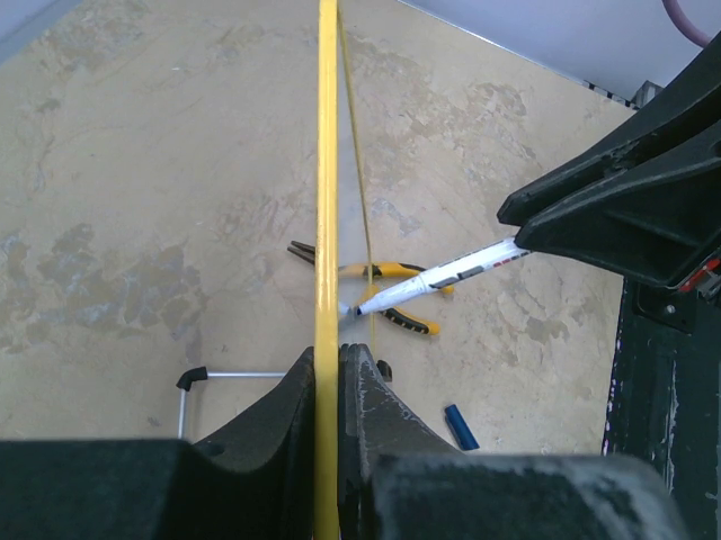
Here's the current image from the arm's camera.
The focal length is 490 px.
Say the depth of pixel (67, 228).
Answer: 43.3 centimeters
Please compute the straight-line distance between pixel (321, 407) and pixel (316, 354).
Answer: 1.8 centimeters
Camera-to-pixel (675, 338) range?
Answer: 50.3 centimeters
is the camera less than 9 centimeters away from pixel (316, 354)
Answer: No
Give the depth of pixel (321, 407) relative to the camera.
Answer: 10.8 centimeters
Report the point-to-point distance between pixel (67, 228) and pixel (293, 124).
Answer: 25.1 centimeters
